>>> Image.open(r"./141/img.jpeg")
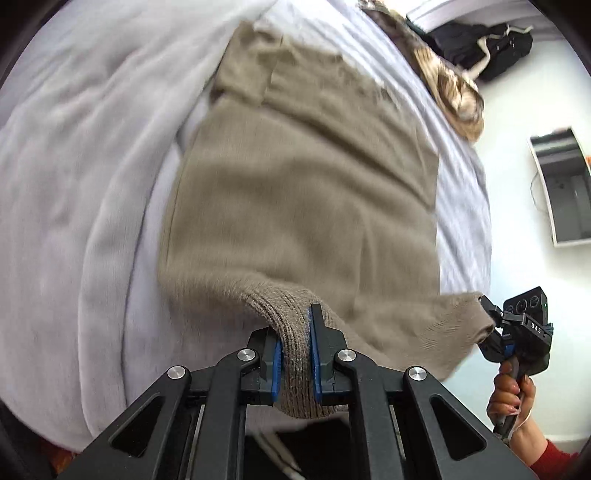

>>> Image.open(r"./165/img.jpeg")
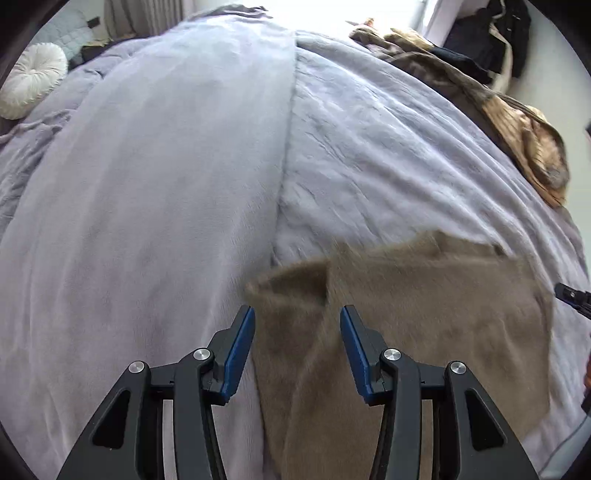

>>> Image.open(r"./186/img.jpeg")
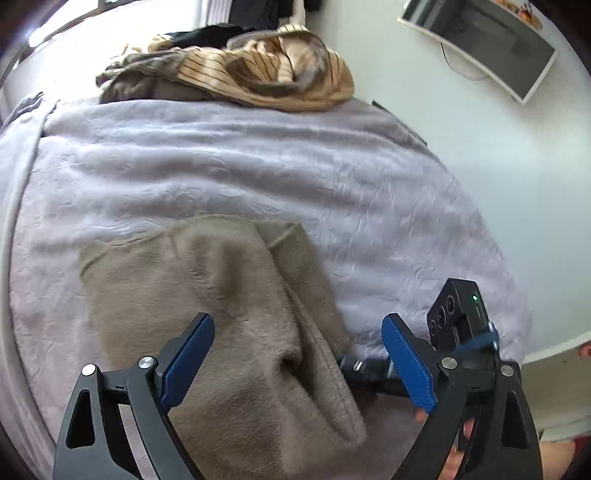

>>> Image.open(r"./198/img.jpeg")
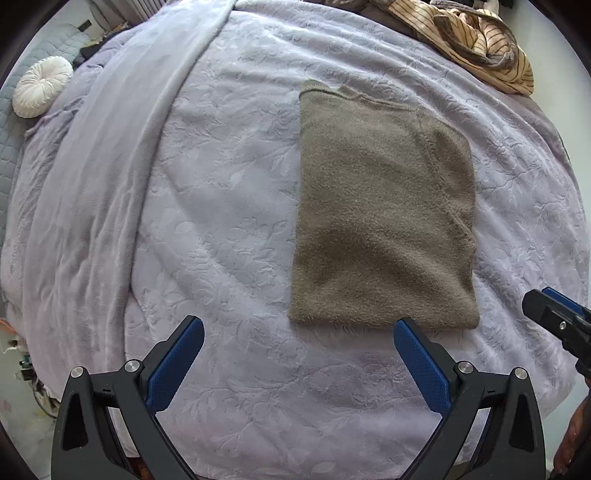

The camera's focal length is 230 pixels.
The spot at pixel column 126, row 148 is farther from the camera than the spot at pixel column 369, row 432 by 9.6 cm.
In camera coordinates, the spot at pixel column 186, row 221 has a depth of 25.2 cm.
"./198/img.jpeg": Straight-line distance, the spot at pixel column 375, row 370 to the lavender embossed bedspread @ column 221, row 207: 24.1 cm.
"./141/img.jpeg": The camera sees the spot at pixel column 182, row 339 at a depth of 15.8 cm.
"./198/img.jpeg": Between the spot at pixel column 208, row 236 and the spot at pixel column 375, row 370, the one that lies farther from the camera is the spot at pixel column 208, row 236.
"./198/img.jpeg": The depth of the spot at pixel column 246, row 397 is 19.7 cm.
